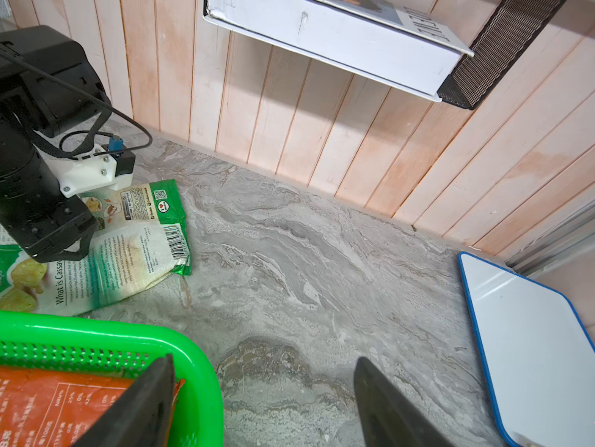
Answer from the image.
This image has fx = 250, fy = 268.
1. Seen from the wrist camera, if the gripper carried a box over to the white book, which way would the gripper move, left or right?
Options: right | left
right
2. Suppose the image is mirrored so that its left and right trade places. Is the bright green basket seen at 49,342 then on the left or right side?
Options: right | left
right
